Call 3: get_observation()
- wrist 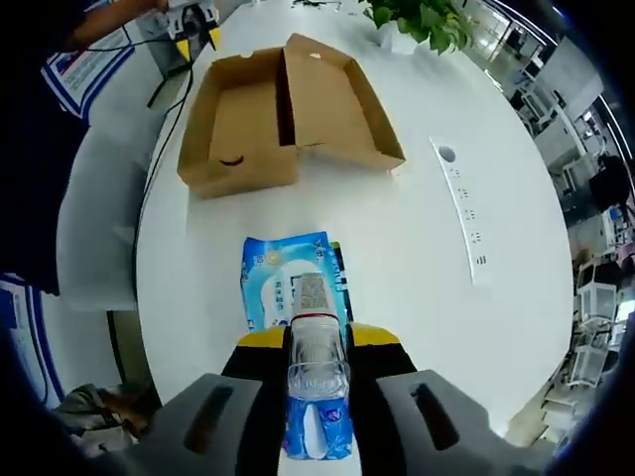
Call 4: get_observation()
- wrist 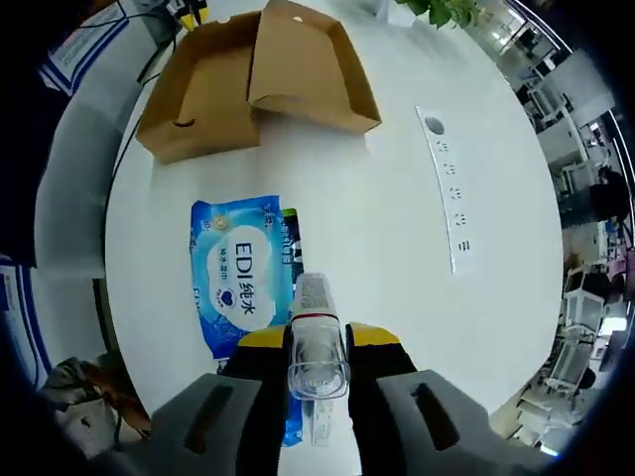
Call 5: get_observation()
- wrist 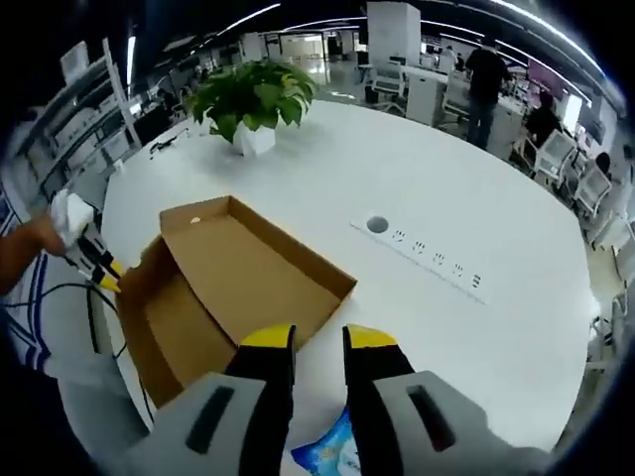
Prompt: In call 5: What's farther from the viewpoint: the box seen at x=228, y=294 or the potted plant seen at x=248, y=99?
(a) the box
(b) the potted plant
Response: (b)

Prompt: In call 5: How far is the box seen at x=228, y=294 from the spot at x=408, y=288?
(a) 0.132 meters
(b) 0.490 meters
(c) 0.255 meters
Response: (c)

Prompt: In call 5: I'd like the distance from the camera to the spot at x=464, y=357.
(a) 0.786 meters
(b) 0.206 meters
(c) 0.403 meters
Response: (b)

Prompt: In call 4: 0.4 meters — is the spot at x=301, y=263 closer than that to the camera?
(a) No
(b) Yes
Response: (b)

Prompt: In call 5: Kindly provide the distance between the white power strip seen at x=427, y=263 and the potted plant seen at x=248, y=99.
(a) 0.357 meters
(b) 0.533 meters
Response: (b)

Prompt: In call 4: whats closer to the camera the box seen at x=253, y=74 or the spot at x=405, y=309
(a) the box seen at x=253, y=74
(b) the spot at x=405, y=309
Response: (a)

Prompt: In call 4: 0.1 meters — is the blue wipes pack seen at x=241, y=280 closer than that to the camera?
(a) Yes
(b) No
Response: (b)

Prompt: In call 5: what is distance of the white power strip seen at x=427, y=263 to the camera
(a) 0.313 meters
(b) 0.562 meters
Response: (a)

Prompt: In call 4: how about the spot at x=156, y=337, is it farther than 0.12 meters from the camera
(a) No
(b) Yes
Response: (b)

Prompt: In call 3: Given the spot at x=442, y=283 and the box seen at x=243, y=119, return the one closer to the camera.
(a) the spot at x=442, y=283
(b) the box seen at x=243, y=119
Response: (a)

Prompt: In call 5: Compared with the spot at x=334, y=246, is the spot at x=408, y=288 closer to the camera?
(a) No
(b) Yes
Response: (b)

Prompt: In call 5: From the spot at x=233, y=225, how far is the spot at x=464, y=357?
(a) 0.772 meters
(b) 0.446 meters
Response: (b)

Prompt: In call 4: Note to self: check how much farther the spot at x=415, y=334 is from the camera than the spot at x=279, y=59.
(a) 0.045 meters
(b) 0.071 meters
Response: (a)

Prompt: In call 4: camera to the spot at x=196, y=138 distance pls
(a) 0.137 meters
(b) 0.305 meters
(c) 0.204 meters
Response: (c)

